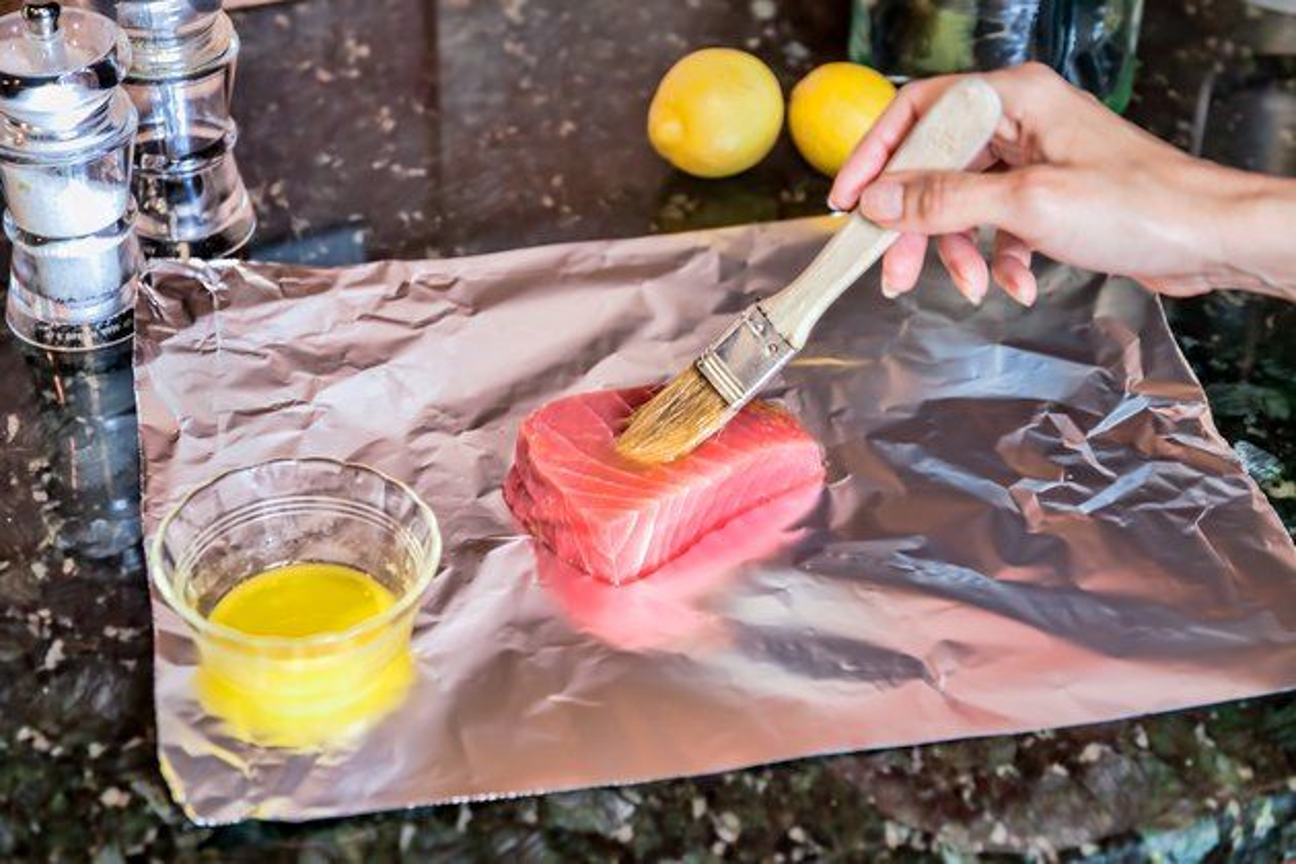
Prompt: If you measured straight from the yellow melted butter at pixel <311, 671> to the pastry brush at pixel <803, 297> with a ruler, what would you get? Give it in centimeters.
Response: 23.3cm

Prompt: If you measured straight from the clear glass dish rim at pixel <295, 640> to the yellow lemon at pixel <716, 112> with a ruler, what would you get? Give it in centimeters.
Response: 36.7cm

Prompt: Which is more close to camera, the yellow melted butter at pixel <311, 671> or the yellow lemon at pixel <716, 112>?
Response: the yellow melted butter

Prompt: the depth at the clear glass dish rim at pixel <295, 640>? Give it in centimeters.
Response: 92.9cm

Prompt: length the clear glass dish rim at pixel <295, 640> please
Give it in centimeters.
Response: 9.8cm

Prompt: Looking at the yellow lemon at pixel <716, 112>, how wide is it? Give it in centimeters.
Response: 6.1cm

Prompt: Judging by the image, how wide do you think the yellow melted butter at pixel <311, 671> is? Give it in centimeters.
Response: 6.2cm

